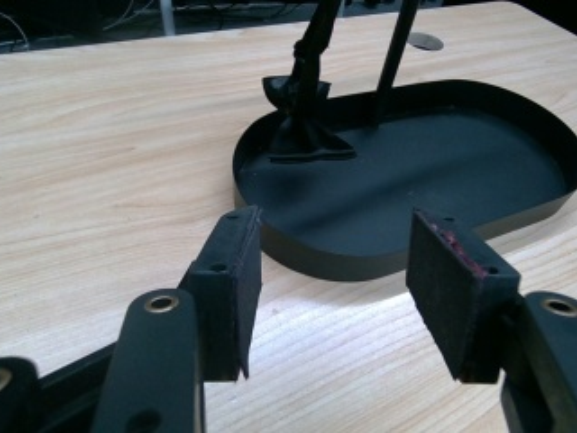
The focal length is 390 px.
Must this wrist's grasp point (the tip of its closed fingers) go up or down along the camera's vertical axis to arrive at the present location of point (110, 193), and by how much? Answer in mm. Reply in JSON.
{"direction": "up", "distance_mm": 23}

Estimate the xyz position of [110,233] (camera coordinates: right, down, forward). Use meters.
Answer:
(-0.115, 0.011, 0.256)

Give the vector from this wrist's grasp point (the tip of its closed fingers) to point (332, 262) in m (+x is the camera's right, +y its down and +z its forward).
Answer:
(0.014, 0.020, 0.119)

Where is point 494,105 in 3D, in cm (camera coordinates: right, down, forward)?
(20.1, -10.8, 37.4)

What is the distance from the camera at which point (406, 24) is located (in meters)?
0.278

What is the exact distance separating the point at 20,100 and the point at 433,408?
1.271 ft

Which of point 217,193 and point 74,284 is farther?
point 217,193

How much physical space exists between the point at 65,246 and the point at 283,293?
5.49 inches

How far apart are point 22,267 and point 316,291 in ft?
0.577

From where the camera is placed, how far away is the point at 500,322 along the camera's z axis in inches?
2.86

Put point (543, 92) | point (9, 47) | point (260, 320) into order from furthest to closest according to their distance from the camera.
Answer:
point (9, 47) > point (543, 92) > point (260, 320)

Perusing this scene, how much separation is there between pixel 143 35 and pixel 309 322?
1770 millimetres

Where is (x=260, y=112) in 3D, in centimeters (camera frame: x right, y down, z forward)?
(-2.5, -9.4, 35.6)

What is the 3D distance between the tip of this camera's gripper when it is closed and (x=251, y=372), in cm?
12.4

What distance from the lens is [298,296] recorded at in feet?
0.782

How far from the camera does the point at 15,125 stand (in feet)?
1.034

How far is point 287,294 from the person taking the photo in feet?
0.784

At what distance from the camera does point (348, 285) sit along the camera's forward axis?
9.70 inches

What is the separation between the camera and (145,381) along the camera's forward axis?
0.053 meters

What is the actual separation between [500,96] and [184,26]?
67.68 inches

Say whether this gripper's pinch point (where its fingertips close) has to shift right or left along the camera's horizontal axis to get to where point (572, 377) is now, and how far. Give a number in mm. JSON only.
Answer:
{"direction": "right", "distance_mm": 26}

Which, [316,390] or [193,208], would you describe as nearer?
[316,390]

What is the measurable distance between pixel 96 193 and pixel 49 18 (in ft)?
5.025

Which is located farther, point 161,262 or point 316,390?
point 161,262

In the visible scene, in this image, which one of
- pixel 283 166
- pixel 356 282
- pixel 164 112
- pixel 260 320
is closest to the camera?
pixel 260 320

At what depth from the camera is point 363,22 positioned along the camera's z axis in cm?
50.7

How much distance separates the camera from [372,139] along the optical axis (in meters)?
0.342
